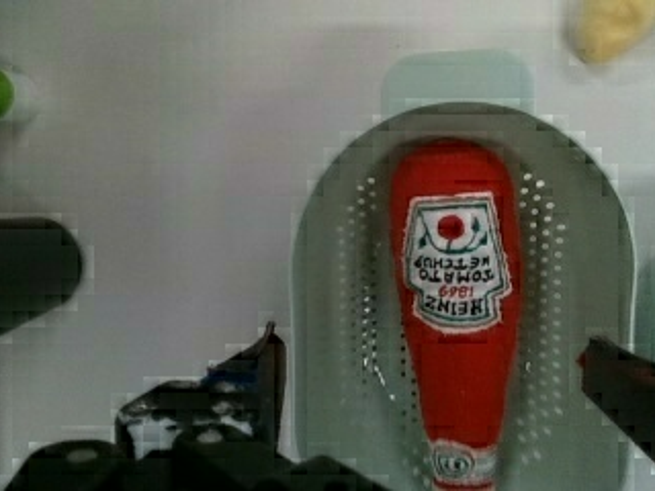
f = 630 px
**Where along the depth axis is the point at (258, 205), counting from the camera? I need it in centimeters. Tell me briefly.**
The distance between the lens and the point at (258, 205) is 38.4 centimeters.

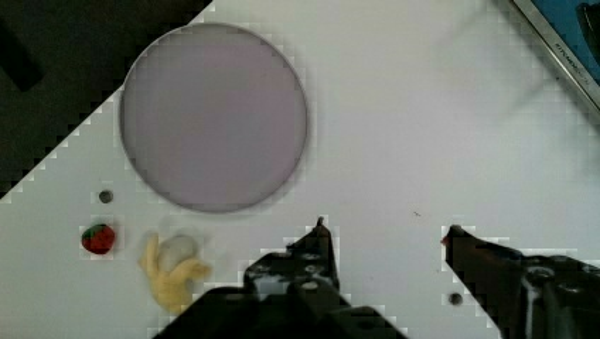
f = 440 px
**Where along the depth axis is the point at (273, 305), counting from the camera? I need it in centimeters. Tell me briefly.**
The distance between the lens and the point at (273, 305) is 10.8 centimeters.

